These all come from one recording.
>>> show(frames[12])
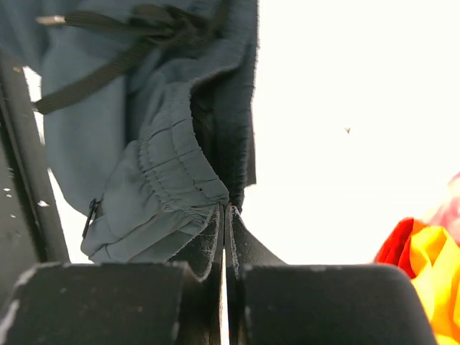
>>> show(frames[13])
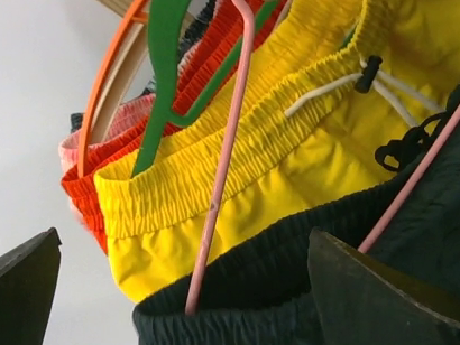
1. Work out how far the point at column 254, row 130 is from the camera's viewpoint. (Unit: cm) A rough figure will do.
28 cm.
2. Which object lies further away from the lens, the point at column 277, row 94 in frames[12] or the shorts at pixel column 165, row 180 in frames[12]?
The point at column 277, row 94 in frames[12].
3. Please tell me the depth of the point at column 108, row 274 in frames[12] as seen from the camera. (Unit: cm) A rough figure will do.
3 cm.
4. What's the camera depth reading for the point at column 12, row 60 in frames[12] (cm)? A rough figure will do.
22 cm.
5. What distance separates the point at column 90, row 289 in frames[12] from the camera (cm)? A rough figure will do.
3 cm.
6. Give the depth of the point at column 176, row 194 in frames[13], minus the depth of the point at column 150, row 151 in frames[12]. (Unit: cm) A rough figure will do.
13 cm.
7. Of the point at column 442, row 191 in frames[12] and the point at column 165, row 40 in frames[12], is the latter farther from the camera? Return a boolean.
False
